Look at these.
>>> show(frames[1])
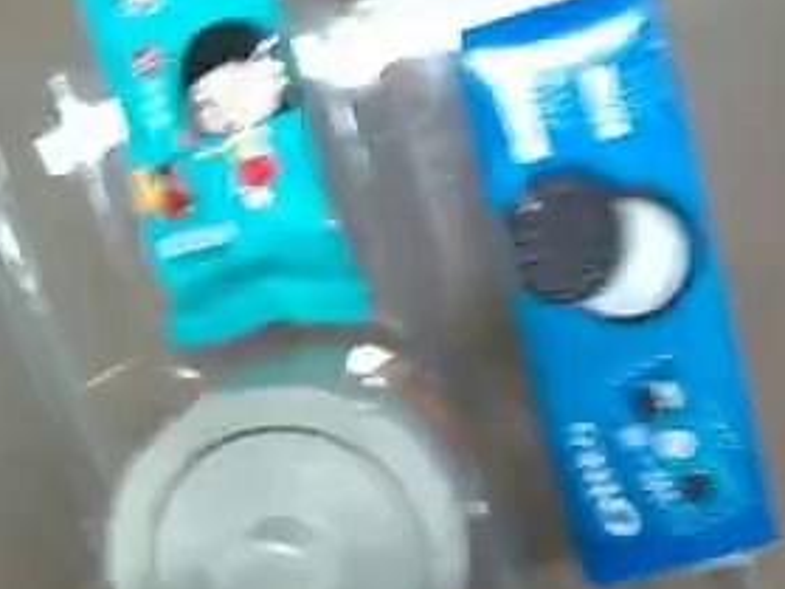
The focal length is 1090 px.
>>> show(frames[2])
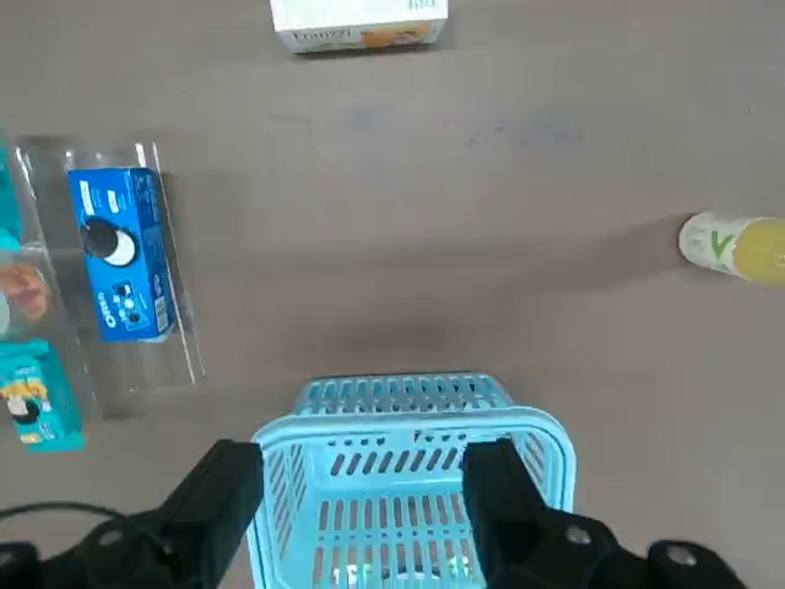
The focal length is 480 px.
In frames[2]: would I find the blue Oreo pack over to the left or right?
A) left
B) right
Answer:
A) left
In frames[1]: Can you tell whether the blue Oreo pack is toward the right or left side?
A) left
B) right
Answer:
B) right
